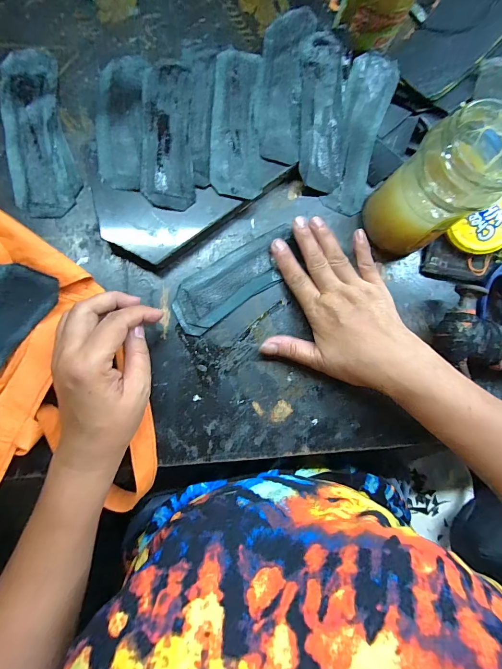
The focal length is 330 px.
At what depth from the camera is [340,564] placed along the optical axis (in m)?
0.201

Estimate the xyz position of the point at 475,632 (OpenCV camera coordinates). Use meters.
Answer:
(0.110, 0.146, 0.163)

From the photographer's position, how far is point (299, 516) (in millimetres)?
271

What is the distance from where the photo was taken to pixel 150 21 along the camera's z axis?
1.152 feet

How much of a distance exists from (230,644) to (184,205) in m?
0.319

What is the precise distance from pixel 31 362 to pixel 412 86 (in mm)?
456

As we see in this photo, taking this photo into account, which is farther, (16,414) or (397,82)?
(397,82)

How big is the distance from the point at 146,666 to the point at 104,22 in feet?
1.732

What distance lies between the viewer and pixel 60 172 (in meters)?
0.320

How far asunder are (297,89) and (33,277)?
0.307m

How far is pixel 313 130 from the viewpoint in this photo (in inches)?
13.13

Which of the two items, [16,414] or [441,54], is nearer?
[16,414]

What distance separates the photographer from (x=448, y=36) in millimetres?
352

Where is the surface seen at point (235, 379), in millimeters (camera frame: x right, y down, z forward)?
(-15, 44, 323)

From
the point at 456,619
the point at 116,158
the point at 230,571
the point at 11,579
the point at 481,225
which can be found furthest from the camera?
the point at 481,225

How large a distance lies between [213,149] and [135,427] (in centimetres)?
26.4

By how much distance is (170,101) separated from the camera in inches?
12.51

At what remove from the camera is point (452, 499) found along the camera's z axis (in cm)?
56.4

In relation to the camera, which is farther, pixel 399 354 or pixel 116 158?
pixel 116 158

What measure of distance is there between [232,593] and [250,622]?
21 millimetres

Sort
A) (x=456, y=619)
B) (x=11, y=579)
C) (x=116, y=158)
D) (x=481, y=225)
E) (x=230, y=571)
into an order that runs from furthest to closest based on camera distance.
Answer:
1. (x=481, y=225)
2. (x=116, y=158)
3. (x=11, y=579)
4. (x=230, y=571)
5. (x=456, y=619)

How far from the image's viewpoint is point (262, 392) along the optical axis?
326mm

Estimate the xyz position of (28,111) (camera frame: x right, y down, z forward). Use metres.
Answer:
(-0.213, -0.214, 0.318)
